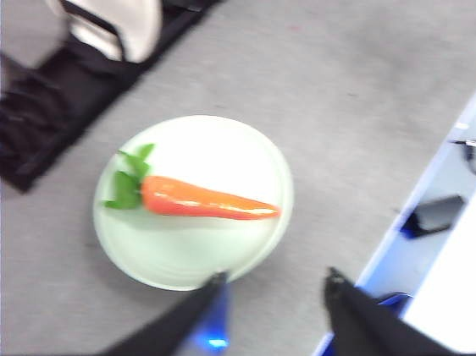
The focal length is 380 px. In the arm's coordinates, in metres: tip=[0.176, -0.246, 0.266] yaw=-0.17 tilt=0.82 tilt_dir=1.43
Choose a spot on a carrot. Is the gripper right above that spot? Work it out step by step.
Carrot: pixel (208, 199)
Where the gripper would land: (286, 353)
Gap right in the image ≈ -0.079 m
Gap up in the image ≈ 0.150 m
Image right, in the arm's axes = (cos(yaw), sin(yaw)) = (cos(-0.17), sin(-0.17)) = (0.986, -0.169)
Image up, in the arm's axes = (-sin(yaw), cos(yaw)) = (0.169, 0.986)
Move = gap right × image right + gap up × image up = -0.079 × (0.986, -0.169) + 0.150 × (0.169, 0.986) = (-0.053, 0.161) m
New position = tip + move = (0.176, -0.246) + (-0.053, 0.161) = (0.123, -0.085) m
Distance to move = √((-0.053)² + 0.161²) = 0.169 m
Lined up (within 0.02 m)? 0.169 ≥ 0.02, so no
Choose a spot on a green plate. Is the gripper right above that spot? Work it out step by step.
Green plate: pixel (183, 253)
Where the gripper would land: (286, 353)
Gap right in the image ≈ -0.108 m
Gap up in the image ≈ 0.098 m
Image right, in the arm's axes = (cos(yaw), sin(yaw)) = (cos(-0.17), sin(-0.17)) = (0.986, -0.169)
Image up, in the arm's axes = (-sin(yaw), cos(yaw)) = (0.169, 0.986)
Move = gap right × image right + gap up × image up = -0.108 × (0.986, -0.169) + 0.098 × (0.169, 0.986) = (-0.090, 0.115) m
New position = tip + move = (0.176, -0.246) + (-0.090, 0.115) = (0.086, -0.131) m
Distance to move = √((-0.090)² + 0.115²) = 0.146 m
Lined up (within 0.02 m)? 0.146 ≥ 0.02, so no
